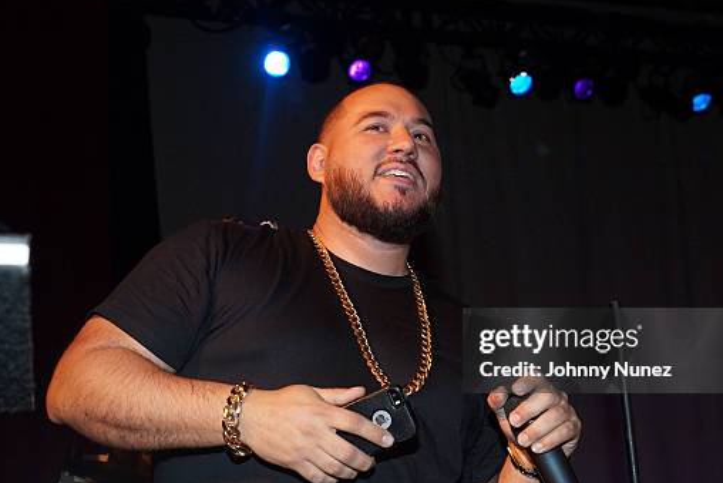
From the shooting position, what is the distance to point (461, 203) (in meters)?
4.94

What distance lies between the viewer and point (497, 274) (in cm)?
492

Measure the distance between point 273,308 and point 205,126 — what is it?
10.3 feet

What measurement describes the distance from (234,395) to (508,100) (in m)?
4.15

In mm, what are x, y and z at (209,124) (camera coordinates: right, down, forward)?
(-755, -582, 4599)

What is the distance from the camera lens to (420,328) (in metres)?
1.71

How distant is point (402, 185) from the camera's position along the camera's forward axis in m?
1.76

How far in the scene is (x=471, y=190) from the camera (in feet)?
16.3

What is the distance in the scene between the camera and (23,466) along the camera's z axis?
2714 millimetres

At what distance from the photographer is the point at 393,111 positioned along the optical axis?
1894 mm

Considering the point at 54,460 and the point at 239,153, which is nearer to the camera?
the point at 54,460

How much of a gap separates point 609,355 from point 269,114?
205 centimetres

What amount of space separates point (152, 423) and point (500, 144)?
13.0 feet

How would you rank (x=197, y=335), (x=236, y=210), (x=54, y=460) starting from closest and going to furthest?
(x=197, y=335) → (x=54, y=460) → (x=236, y=210)

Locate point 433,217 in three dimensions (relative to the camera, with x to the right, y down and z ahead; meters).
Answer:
(0.14, -0.05, 1.82)

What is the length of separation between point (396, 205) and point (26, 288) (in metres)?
1.31

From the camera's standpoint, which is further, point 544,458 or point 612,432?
point 612,432

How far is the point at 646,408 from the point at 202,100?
288 centimetres

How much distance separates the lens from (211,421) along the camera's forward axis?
1.22 m

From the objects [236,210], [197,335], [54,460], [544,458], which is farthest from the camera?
[236,210]

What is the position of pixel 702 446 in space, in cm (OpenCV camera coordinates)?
(189, 114, 502)

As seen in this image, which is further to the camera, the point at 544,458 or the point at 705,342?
the point at 705,342

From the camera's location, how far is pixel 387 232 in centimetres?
177
